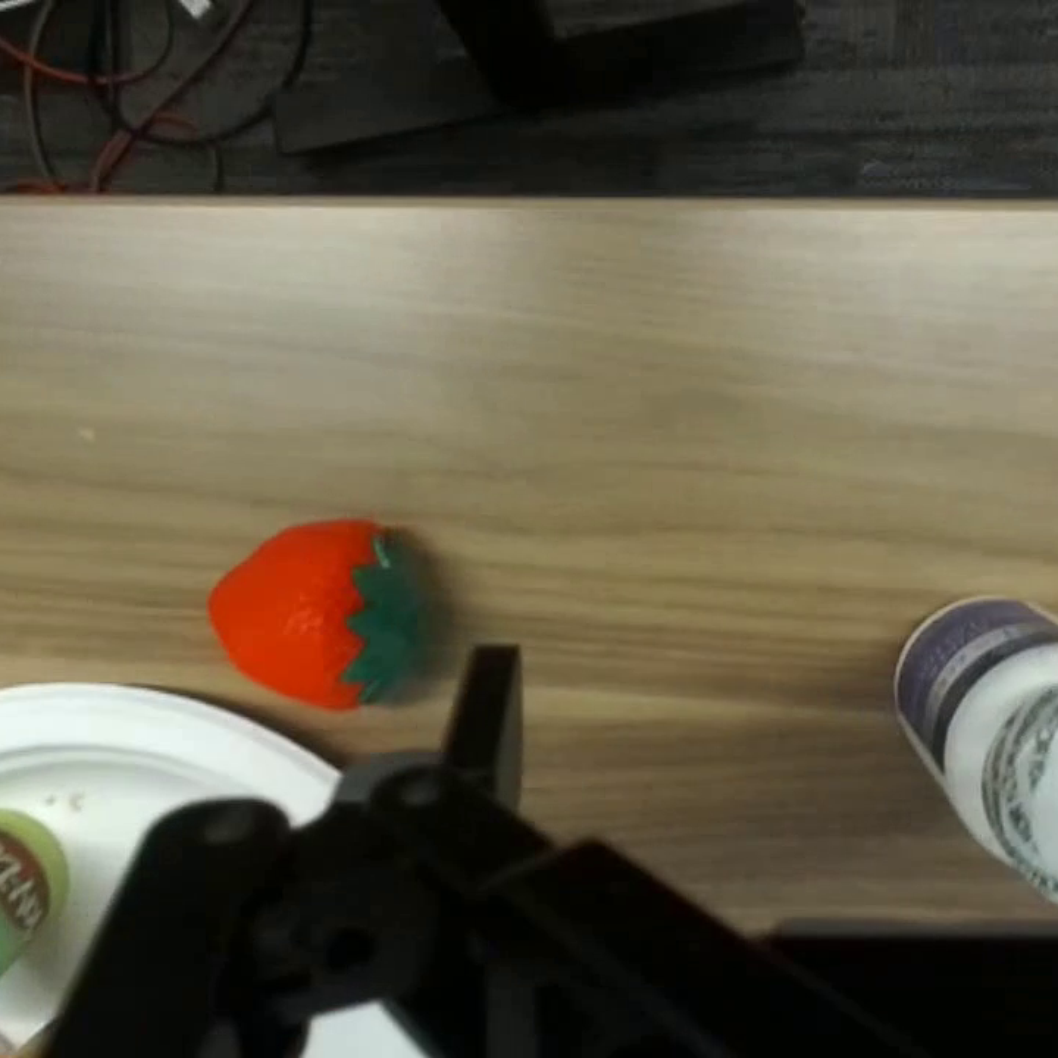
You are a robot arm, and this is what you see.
Width of the toy strawberry at pixel (297, 614) please. Give it in cm. A rough figure will do. 5 centimeters
Which is nearer to us in this shot, the bottle at pixel (1021, 753) or the plate at pixel (106, 720)? the bottle
At what distance from the camera does the toy strawberry at pixel (297, 614) appear (cm)? A rough figure will do. 24 centimeters
